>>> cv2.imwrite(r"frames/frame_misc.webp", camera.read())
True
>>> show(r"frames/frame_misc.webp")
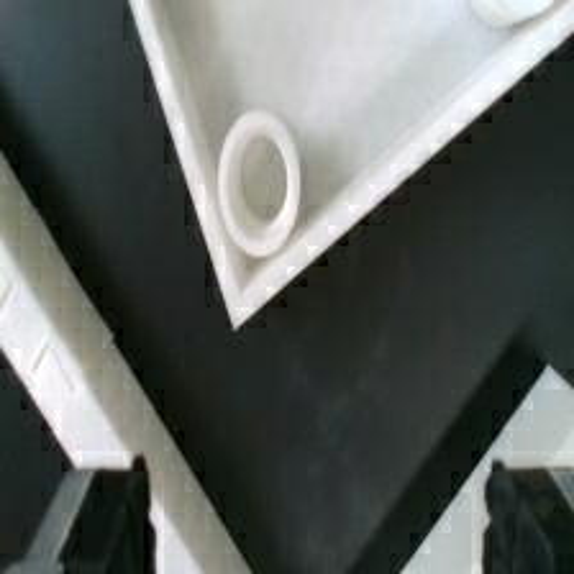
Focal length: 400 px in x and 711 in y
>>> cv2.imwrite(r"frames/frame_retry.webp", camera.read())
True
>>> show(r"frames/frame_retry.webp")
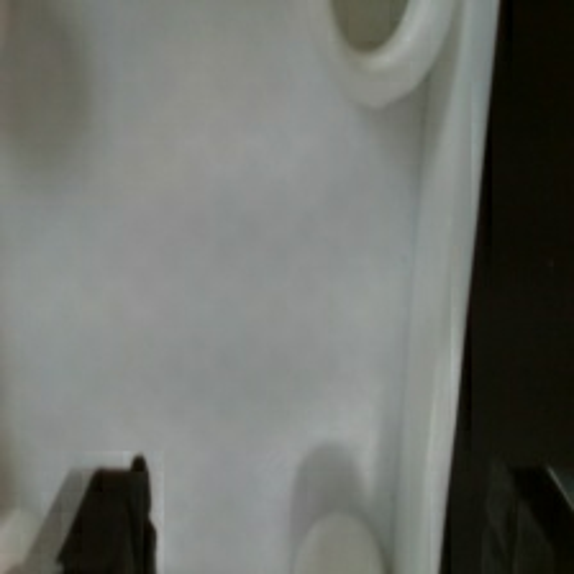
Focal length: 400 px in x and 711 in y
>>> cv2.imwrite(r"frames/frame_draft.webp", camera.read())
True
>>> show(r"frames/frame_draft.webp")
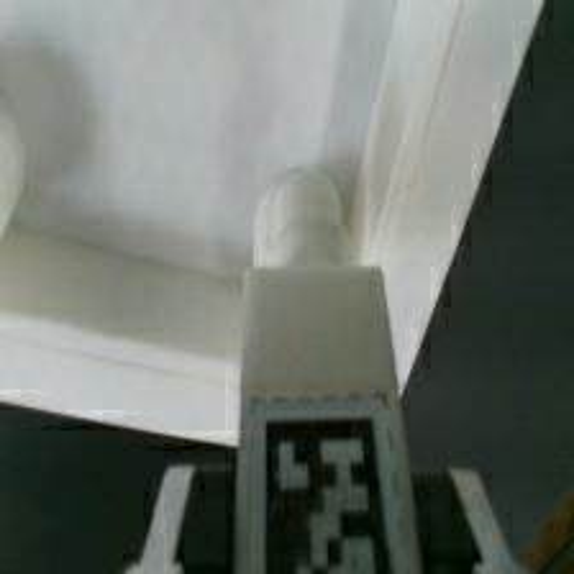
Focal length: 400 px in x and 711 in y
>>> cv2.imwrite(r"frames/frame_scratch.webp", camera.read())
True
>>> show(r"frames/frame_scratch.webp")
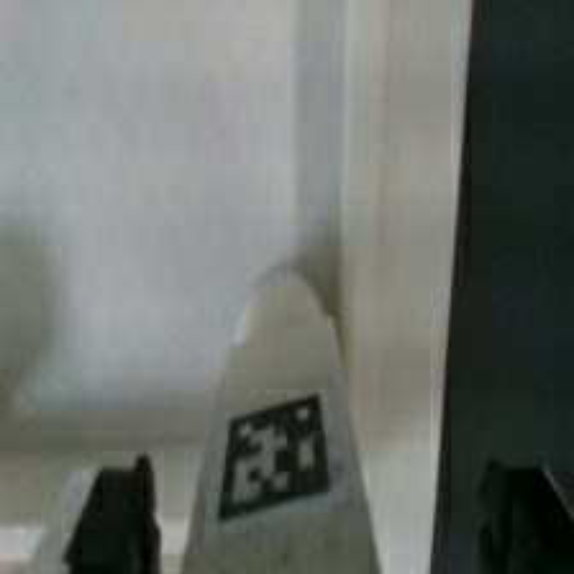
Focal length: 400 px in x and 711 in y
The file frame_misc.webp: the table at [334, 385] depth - 19.7 centimeters.
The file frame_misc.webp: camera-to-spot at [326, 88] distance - 18.1 centimeters.
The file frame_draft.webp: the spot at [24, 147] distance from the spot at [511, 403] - 22.4 centimeters.
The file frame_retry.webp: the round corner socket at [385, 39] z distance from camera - 12.0 centimeters.
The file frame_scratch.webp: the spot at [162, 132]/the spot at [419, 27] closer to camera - The spot at [419, 27].
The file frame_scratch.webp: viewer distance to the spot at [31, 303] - 13.5 centimeters.
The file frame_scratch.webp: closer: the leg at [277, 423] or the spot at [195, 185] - The leg at [277, 423].
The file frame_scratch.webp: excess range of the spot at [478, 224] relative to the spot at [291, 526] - 7.2 centimeters.
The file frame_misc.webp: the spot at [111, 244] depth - 19.1 centimeters.
